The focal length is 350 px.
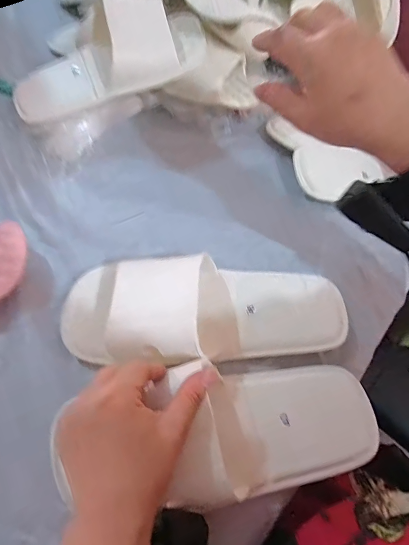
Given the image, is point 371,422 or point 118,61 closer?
point 371,422

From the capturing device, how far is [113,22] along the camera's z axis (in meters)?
0.405

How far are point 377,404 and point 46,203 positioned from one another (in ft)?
2.071

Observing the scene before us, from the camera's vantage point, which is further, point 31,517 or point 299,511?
point 299,511

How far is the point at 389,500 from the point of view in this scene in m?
0.283

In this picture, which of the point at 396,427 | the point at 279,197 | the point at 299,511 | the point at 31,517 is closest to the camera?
the point at 31,517

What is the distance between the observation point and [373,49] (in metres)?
0.262

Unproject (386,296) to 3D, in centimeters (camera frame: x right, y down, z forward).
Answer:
(20.1, 2.8, 39.1)

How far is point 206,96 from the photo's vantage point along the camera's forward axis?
46.5 centimetres

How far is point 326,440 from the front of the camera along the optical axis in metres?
0.300

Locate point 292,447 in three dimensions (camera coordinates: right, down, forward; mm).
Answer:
(76, 152, 295)

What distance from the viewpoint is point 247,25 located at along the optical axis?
0.441m

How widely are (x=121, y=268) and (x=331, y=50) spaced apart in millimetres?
239

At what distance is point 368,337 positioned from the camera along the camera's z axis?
14.32 inches

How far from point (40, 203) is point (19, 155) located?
8.2 cm

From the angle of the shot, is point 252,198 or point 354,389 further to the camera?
point 252,198

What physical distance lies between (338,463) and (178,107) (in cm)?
46.8

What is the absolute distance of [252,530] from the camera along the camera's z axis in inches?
10.81

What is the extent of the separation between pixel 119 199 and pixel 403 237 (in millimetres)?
302

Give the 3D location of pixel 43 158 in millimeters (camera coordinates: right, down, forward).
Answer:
(-203, -143, 437)

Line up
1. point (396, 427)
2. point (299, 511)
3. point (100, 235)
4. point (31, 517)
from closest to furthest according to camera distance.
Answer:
point (31, 517)
point (299, 511)
point (100, 235)
point (396, 427)

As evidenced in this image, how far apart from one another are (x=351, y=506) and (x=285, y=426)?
79 mm

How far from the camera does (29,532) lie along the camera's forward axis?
26.7 centimetres
